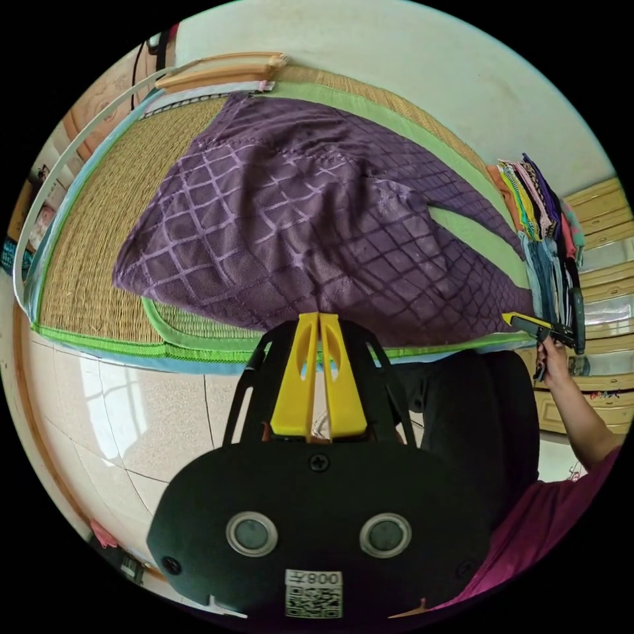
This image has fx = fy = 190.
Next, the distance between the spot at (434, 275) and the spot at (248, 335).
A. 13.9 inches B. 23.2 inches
A. 13.9 inches
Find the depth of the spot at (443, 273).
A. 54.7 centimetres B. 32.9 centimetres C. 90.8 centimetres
B. 32.9 centimetres
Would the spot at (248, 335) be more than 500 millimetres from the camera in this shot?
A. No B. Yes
A. No
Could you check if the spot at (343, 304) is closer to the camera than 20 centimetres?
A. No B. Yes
A. No
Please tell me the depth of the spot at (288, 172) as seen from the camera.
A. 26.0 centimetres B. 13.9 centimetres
A. 26.0 centimetres
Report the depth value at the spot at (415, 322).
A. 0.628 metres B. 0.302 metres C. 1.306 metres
B. 0.302 metres
